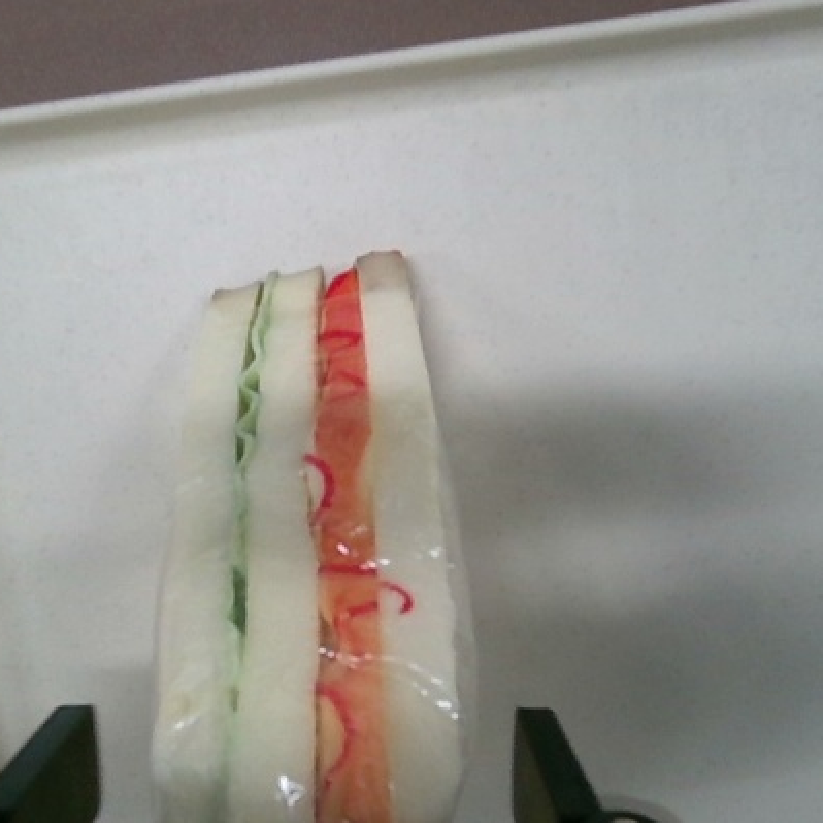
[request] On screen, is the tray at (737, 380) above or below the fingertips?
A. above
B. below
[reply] A
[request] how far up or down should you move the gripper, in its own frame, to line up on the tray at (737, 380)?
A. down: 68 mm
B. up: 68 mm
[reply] B
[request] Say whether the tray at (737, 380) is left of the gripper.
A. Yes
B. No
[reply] B
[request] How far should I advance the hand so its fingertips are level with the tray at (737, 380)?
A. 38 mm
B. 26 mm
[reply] A
